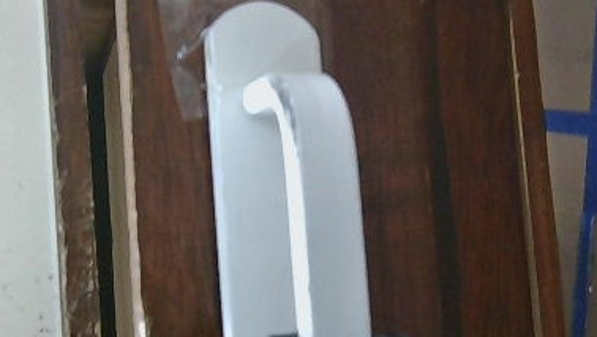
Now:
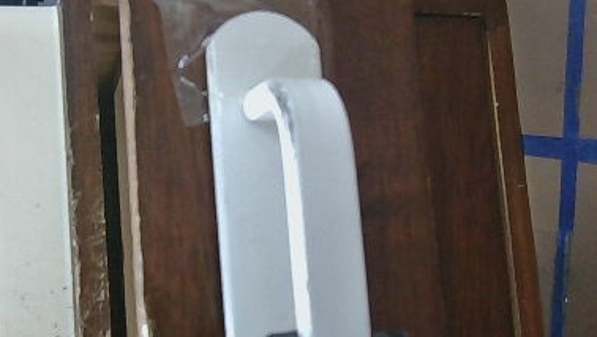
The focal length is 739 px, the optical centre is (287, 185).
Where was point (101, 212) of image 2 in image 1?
[90, 195]
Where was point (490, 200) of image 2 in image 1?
[509, 179]
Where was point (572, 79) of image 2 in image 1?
out of view
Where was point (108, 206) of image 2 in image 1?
[96, 187]
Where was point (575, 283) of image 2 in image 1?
out of view
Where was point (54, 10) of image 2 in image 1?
out of view
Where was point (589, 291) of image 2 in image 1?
out of view
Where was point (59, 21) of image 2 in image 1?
out of view
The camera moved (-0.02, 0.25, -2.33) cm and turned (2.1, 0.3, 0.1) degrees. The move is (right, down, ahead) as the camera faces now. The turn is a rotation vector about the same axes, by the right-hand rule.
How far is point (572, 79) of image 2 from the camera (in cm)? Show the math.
Match in image 1: out of view, so can't triangulate
Depth ≈ 31.6 cm
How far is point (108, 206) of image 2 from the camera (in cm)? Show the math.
Match in image 1: (96, 187)
Lens distortion: small
Without the rotation = (96, 187) rotated by (-2.1, -0.3, -0.1) degrees = (92, 214)
Parallax in x = 92 − 108 = -16 px
Pixels from centre = 92 − 287 = -195 px
Depth = (focal length × move right − pixels from centre × move ahead) / parallax = (739 × (-0.02) − (-195) × (-2.33)) / (-16) = (-14.78 − 454.35) / (-16) = -469.13 / (-16) = 29.3 cm
